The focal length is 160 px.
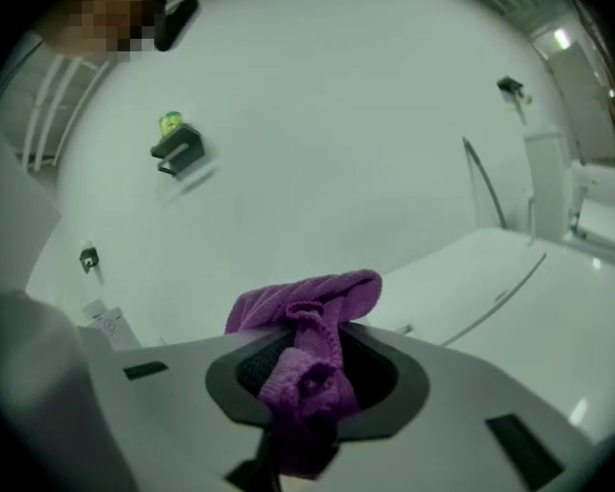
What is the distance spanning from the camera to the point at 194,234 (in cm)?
52.6

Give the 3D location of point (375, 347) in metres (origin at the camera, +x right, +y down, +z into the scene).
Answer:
(0.033, 0.052, 0.069)

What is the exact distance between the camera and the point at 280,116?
431 mm

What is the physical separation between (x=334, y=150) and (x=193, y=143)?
0.482 m

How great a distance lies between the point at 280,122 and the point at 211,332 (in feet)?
2.863

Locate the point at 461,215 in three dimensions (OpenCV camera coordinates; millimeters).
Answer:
(613, -122, 474)

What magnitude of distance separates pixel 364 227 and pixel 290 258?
10.59 inches

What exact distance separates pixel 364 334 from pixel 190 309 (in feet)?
2.576

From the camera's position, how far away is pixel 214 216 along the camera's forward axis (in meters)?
0.510

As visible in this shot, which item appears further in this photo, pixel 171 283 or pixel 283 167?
pixel 171 283

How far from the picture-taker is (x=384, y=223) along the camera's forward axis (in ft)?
1.633

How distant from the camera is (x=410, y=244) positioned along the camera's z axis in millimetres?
509

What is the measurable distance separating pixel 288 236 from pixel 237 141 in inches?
14.31

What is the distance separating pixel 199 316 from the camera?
601 mm

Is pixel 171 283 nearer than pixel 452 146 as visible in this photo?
No

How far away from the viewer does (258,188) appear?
1.595ft

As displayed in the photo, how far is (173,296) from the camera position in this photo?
0.587 m

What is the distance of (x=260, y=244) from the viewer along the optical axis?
0.526 m

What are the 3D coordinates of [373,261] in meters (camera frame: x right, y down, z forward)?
(0.227, 0.055, 0.526)

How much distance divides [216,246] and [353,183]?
51.1 centimetres
